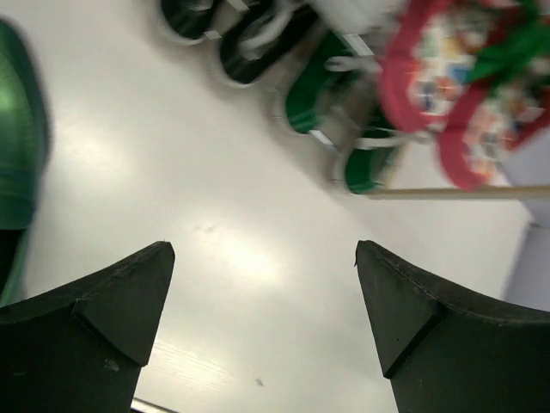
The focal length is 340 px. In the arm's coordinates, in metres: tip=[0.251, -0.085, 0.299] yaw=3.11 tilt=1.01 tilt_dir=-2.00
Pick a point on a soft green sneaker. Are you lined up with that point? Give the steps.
Soft green sneaker: pixel (23, 118)
Going straight down, the gripper lands at: (144, 227)
Gap right in the image ≈ -0.109 m
Gap up in the image ≈ 0.099 m
Image right, in the arm's axes = (cos(yaw), sin(yaw)) = (cos(3.11), sin(3.11)) = (-1.000, 0.032)
Image up, in the arm's axes = (-sin(yaw), cos(yaw)) = (-0.032, -1.000)
Move = gap right * image right + gap up * image up = -0.109 * (-1.000, 0.032) + 0.099 * (-0.032, -1.000) = (0.106, -0.102) m
Target = tip + move = (0.251, -0.085) + (0.106, -0.102) = (0.357, -0.187) m
Distance to move = sqrt(0.106^2 + (-0.102)^2) = 0.147 m
Lined up (within 0.02 m)? 0.147 >= 0.02, so no
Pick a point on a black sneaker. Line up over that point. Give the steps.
Black sneaker: pixel (270, 29)
Going straight down, the gripper lands at: (144, 227)
Gap right in the image ≈ 0.113 m
Gap up in the image ≈ 0.216 m
Image right, in the arm's axes = (cos(yaw), sin(yaw)) = (cos(3.11), sin(3.11)) = (-1.000, 0.032)
Image up, in the arm's axes = (-sin(yaw), cos(yaw)) = (-0.032, -1.000)
Move = gap right * image right + gap up * image up = 0.113 * (-1.000, 0.032) + 0.216 * (-0.032, -1.000) = (-0.120, -0.212) m
Target = tip + move = (0.251, -0.085) + (-0.120, -0.212) = (0.131, -0.297) m
Distance to move = sqrt((-0.120)^2 + (-0.212)^2) = 0.244 m
Lined up before the move (within 0.02 m)? 0.244 >= 0.02, so no
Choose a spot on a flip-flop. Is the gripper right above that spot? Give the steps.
Flip-flop: pixel (428, 60)
Going straight down, the gripper lands at: (144, 227)
Gap right in the image ≈ 0.203 m
Gap up in the image ≈ 0.151 m
Image right, in the arm's axes = (cos(yaw), sin(yaw)) = (cos(3.11), sin(3.11)) = (-1.000, 0.032)
Image up, in the arm's axes = (-sin(yaw), cos(yaw)) = (-0.032, -1.000)
Move = gap right * image right + gap up * image up = 0.203 * (-1.000, 0.032) + 0.151 * (-0.032, -1.000) = (-0.208, -0.145) m
Target = tip + move = (0.251, -0.085) + (-0.208, -0.145) = (0.043, -0.230) m
Distance to move = sqrt((-0.208)^2 + (-0.145)^2) = 0.254 m
Lined up (within 0.02 m)? 0.254 >= 0.02, so no
